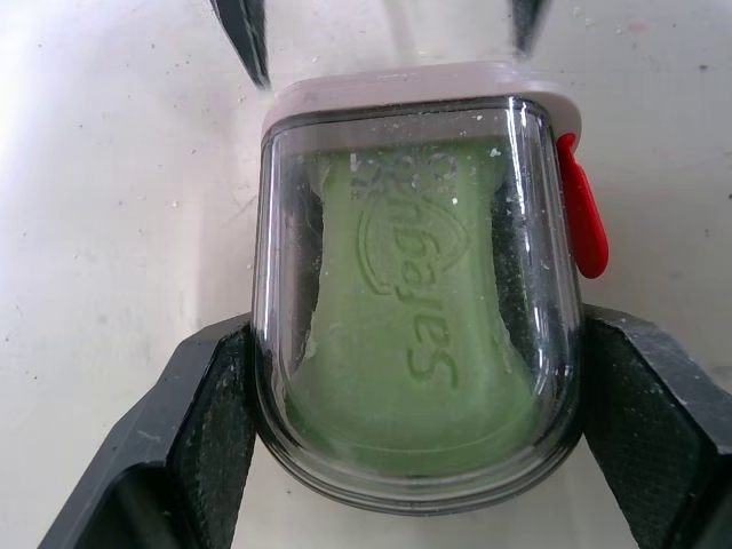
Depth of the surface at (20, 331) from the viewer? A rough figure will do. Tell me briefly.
Somewhere near 131 mm.
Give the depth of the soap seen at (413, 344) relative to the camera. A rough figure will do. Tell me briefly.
Looks like 79 mm.
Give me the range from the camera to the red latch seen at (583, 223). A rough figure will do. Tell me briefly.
89 mm, roughly.
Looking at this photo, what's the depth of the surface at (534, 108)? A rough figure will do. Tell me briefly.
Around 91 mm.
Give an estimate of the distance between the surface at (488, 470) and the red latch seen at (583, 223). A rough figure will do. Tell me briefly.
Estimated: 51 mm.
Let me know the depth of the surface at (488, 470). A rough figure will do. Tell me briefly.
It's 74 mm away.
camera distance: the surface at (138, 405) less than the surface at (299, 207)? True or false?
True.
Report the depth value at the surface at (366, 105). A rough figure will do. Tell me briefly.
I'd say 93 mm.
